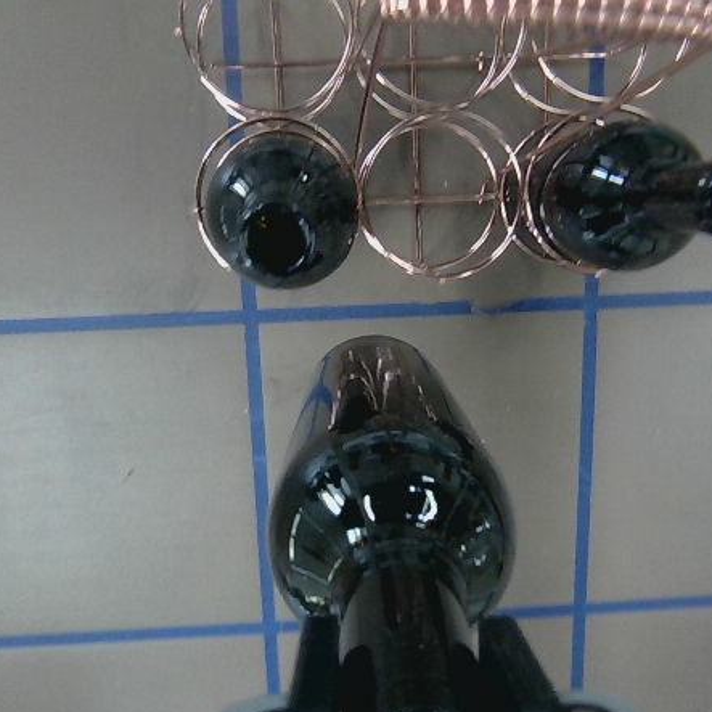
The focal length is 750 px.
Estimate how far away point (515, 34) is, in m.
0.478
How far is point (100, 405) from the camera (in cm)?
52.3
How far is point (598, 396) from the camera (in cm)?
53.9
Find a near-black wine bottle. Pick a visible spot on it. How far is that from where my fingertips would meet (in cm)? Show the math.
Where the fingertips would meet: pixel (408, 654), depth ≈ 16.0 cm
Near-black wine bottle: pixel (280, 201), depth ≈ 25.2 cm
Ahead = object depth - fingertip depth = 25.2 - 16.0 = 9.2 cm
Right of the fingertips ≈ -3.6 cm
Down from the fingertips ≈ -12.0 cm
Straight-line distance = sqrt(ahead^2 + right^2 + down^2) = sqrt(9.2^2 + (-3.6)^2 + (-12.0)^2) = 15.5 cm
